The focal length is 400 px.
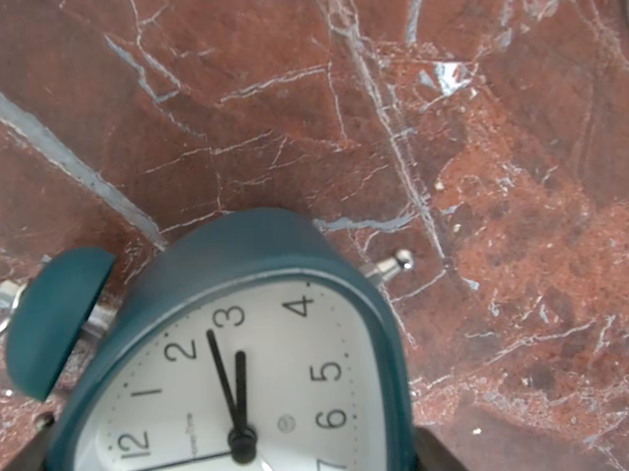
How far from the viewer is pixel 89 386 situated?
6.8cm

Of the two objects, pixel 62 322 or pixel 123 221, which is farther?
pixel 123 221

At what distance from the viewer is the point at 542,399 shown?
0.581ft

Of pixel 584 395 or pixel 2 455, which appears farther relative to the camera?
pixel 584 395

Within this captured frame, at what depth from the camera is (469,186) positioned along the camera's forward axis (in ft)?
0.488

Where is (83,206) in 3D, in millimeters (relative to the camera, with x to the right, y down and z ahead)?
(-70, -8, 110)

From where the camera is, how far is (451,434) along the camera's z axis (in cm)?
16.8

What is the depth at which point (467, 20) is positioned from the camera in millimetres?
137

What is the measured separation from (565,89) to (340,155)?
0.262ft

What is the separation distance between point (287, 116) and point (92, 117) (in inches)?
2.32

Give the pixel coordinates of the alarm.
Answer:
(257, 252)

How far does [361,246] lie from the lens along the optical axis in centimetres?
14.1

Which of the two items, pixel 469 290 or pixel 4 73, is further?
pixel 469 290

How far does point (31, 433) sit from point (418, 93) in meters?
0.164

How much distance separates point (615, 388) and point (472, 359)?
0.065m

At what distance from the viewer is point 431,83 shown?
0.137 meters

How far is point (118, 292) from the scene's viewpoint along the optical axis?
11.8 cm

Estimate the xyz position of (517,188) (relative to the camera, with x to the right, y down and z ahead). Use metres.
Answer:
(0.067, -0.015, 0.154)
